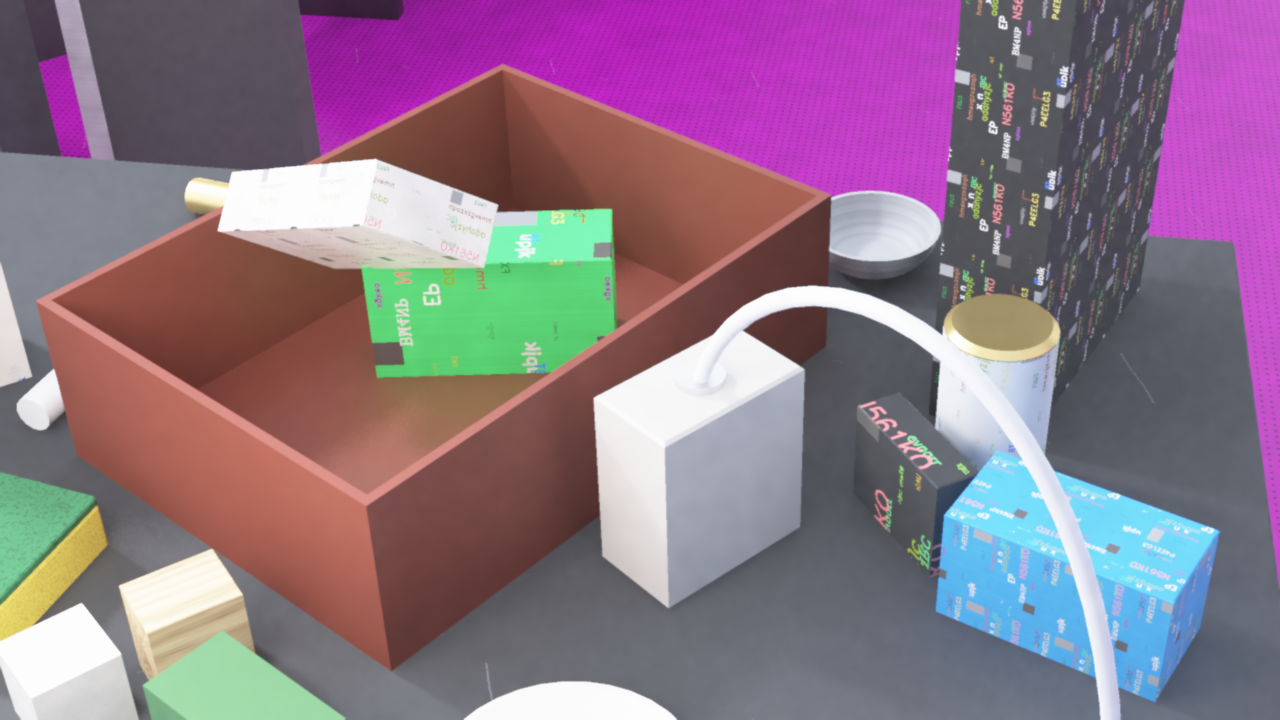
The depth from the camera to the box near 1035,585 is 98.6 centimeters.
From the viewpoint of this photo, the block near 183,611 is 97.1 centimeters away.
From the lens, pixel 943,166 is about 299.9 centimeters away.
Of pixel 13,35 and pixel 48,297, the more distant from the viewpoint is pixel 13,35.
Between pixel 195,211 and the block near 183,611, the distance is 51.7 centimeters.
